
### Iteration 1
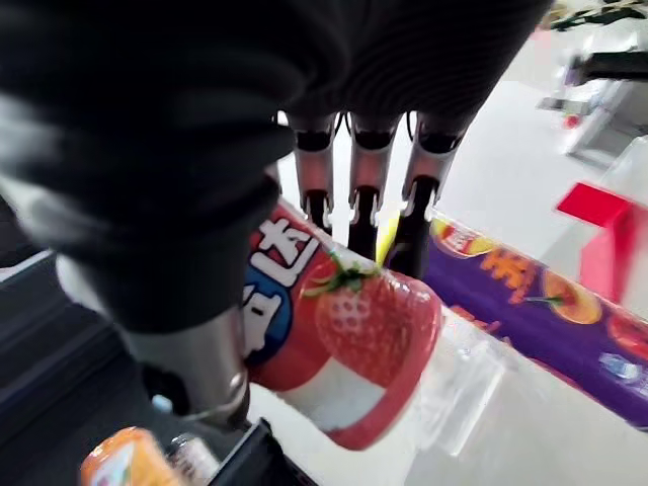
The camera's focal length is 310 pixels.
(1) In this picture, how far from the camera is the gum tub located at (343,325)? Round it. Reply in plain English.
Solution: From the lens, the gum tub located at (343,325) is about 0.09m away.
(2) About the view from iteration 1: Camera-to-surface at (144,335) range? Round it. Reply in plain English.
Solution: The surface at (144,335) lies at roughly 0.06m from the camera.

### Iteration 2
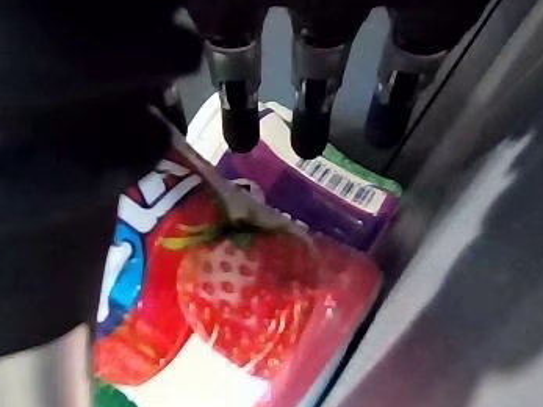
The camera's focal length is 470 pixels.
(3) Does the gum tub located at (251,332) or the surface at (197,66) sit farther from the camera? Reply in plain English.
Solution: Between the gum tub located at (251,332) and the surface at (197,66), the one lying at greater depth is the gum tub located at (251,332).
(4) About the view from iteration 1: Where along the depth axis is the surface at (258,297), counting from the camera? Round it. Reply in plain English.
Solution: The surface at (258,297) sits 0.09m from the camera.
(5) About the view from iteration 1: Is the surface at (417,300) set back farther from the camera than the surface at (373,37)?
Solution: Yes

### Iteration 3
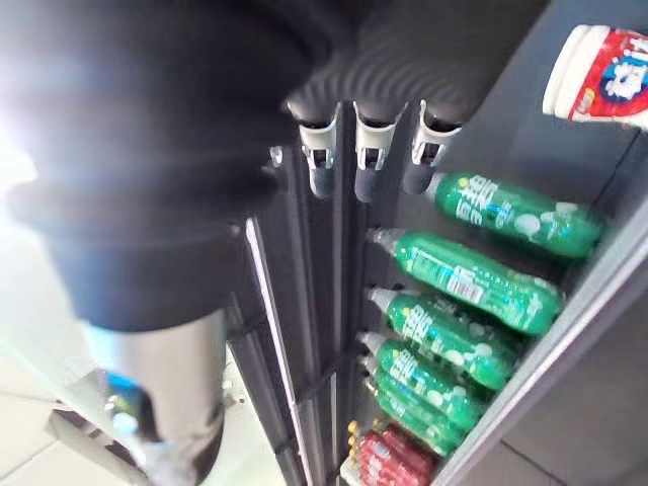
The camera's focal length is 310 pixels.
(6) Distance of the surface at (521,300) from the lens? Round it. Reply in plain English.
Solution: The surface at (521,300) is at a depth of 0.27m.

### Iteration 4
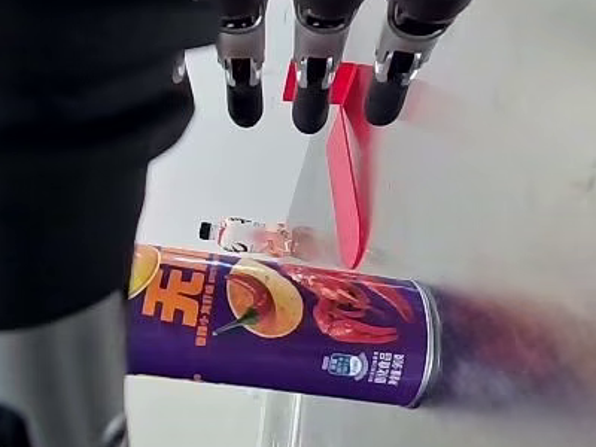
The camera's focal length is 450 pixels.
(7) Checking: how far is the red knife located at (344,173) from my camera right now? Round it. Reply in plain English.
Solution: The z-distance from the camera to the red knife located at (344,173) is 0.43m.
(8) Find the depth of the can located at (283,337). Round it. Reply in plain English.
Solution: The can located at (283,337) appears at a camera distance of 0.22m.
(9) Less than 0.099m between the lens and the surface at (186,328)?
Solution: No
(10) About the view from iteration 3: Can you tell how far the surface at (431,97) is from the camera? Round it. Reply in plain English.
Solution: From where the picture was taken, the surface at (431,97) is about 0.08m away.

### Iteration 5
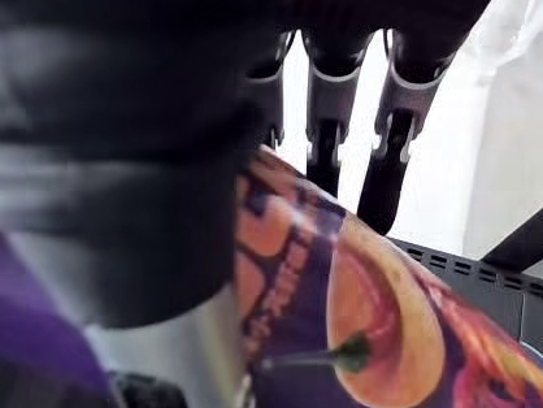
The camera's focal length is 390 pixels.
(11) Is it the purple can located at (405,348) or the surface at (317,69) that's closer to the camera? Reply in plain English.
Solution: The nearer to the camera, of the purple can located at (405,348) and the surface at (317,69), is the purple can located at (405,348).
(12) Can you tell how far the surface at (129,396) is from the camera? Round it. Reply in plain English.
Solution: The distance from the camera to the surface at (129,396) is 0.07m.
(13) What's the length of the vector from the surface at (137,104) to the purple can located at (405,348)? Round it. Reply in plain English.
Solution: From the surface at (137,104) to the purple can located at (405,348) it is 0.08m.
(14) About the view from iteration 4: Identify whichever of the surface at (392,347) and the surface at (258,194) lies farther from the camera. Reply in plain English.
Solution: Comparing how far the surface at (392,347) and the surface at (258,194) are from the camera, the farther is the surface at (258,194).
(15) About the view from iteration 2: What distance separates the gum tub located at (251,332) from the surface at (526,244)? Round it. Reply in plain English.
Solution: The real-world distance between the gum tub located at (251,332) and the surface at (526,244) is approximately 0.07m.
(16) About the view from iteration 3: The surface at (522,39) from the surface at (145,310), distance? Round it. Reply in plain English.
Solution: The 3D distance between the surface at (522,39) and the surface at (145,310) comes to 0.10m.
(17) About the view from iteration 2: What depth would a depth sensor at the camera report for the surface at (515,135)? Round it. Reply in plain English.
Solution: Looking through the camera, the surface at (515,135) is about 0.11m away.
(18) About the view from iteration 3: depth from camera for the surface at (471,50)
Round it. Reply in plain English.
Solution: The camera is separated from the surface at (471,50) by 0.06m.
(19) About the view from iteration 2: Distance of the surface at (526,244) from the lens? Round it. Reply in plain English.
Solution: Seen from the camera, the surface at (526,244) lies at a depth of 0.08m.
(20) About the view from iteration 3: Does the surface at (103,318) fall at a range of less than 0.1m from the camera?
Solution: Yes
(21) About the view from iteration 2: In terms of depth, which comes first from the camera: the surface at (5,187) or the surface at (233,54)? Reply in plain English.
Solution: Depth-wise, of the surface at (5,187) and the surface at (233,54), the nearer is the surface at (5,187).
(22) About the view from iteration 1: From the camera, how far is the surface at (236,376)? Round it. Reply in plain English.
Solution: The surface at (236,376) is at a depth of 0.08m.
